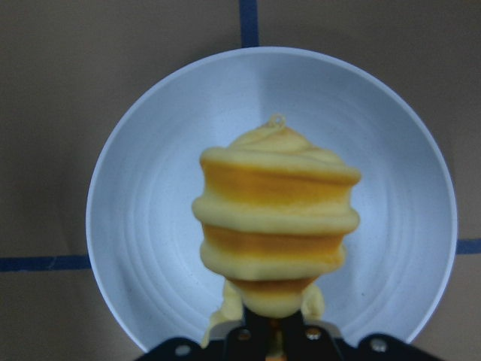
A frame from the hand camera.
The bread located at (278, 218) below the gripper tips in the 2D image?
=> No.
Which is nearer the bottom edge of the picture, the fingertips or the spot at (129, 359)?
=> The spot at (129, 359) is nearer the bottom of the picture than the fingertips.
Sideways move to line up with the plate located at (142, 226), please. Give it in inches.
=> Just about 2.9 inches left.
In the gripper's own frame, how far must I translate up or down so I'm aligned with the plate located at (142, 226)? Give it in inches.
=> It's 0.9 inches up.
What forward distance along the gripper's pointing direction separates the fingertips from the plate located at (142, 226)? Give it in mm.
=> About 57 millimetres.
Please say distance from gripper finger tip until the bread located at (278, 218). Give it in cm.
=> Around 6.0 centimetres, I'd say.
